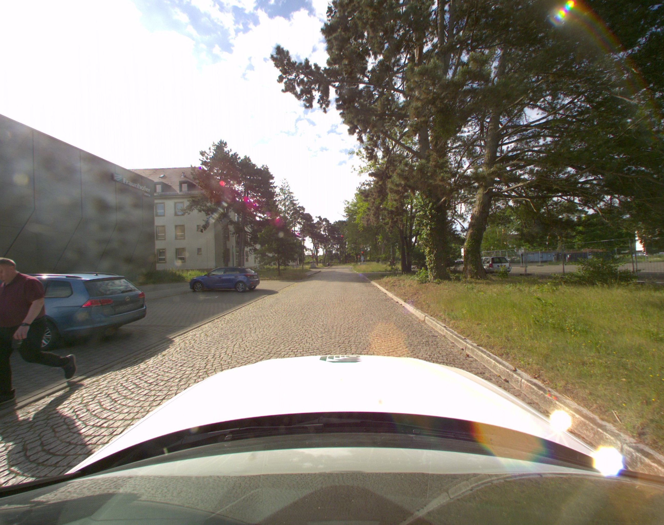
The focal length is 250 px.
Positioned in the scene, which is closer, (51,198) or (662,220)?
(662,220)

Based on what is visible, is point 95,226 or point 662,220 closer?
point 662,220

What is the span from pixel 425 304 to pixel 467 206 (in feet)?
42.3

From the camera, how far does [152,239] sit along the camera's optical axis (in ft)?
81.3

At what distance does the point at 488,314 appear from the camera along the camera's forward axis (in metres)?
5.36

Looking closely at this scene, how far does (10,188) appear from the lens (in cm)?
1423

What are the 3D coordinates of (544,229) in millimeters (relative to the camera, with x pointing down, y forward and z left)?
(-1931, 15530, -12973)

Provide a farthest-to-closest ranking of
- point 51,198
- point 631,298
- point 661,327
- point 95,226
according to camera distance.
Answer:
point 95,226
point 51,198
point 631,298
point 661,327

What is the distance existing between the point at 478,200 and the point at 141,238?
1098 inches

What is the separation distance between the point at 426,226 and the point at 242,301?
9129 mm

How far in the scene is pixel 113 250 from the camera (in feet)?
67.8

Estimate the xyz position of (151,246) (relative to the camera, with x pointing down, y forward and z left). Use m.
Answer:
(-1.40, 24.75, 18.42)

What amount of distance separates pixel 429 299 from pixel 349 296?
3.92 m

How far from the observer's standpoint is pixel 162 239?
37.3 meters

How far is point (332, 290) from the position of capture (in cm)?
1325

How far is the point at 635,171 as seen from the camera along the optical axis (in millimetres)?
6434

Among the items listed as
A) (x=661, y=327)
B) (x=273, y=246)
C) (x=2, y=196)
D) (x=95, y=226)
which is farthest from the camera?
(x=273, y=246)

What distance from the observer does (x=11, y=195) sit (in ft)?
46.7

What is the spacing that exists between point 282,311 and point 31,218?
18901mm

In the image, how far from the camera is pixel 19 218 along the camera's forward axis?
14647 mm

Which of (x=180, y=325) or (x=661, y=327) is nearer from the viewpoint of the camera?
(x=661, y=327)

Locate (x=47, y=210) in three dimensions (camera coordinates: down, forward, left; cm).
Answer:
(-323, 1605, 1866)

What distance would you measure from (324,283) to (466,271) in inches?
362
